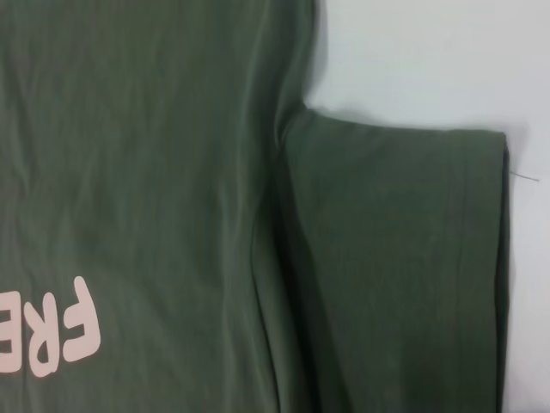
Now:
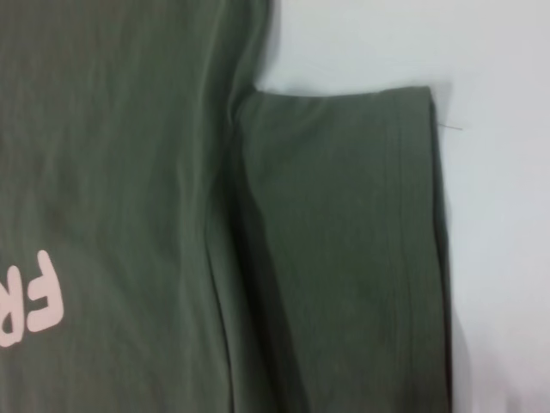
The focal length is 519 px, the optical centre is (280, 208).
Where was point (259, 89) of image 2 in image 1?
[308, 106]
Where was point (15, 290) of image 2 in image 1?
[51, 318]
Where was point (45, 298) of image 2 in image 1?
[81, 325]
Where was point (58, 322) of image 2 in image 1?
[95, 351]
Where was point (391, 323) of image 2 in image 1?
[463, 357]
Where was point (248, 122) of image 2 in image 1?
[296, 140]
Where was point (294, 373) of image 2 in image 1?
[353, 412]
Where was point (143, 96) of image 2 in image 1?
[182, 115]
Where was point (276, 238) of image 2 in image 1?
[328, 263]
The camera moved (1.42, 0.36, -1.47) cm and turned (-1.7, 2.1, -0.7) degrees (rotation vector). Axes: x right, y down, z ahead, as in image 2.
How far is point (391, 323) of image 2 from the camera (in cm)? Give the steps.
Same point in image 1: (463, 357)
Lens distortion: small
With the camera's turn undone = (463, 357) rotated by (1.7, -2.1, 0.7) degrees = (439, 341)
Disparity in x = 439 - 391 = 48 px
Pixels from centre = 439 - 280 = 159 px
Depth = (focal length * move right - pixels from centre * move ahead) / disparity = (519 * 1.42 - 159 * (-1.47)) / 48 = (736.98 - (-233.73)) / 48 = 970.71 / 48 = 20.2 cm
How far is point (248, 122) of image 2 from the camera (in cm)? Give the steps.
Same point in image 1: (296, 140)
Lens distortion: small
With the camera's turn undone = (296, 140) rotated by (1.7, -2.1, 0.7) degrees = (278, 124)
Disparity in x = 278 - 248 = 30 px
Pixels from centre = 278 - 280 = -2 px
Depth = (focal length * move right - pixels from centre * move ahead) / disparity = (519 * 1.42 - (-2) * (-1.47)) / 30 = (736.98 - 2.94) / 30 = 734.04 / 30 = 24.5 cm
